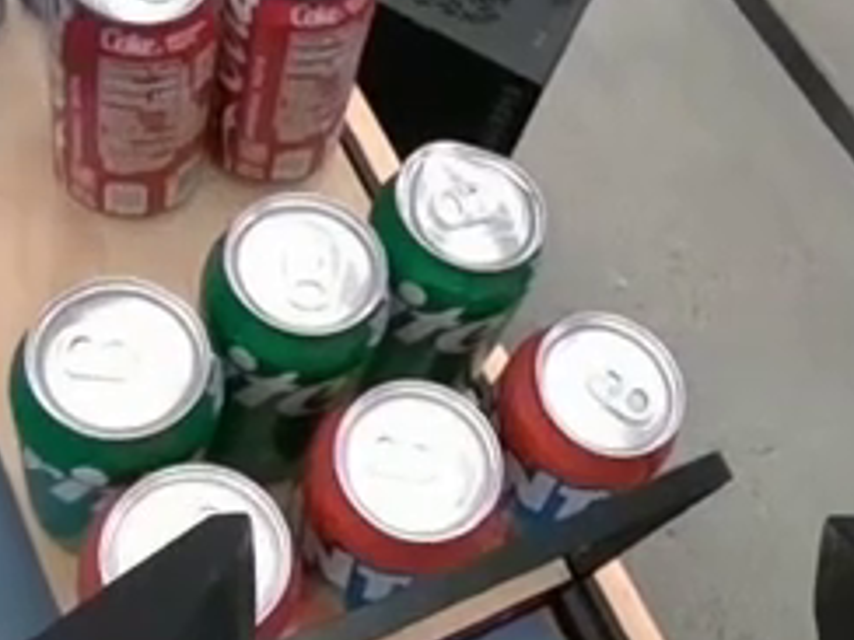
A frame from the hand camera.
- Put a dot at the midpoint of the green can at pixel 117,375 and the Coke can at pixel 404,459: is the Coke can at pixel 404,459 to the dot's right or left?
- right
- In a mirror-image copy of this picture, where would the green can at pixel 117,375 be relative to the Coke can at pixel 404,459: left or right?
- right
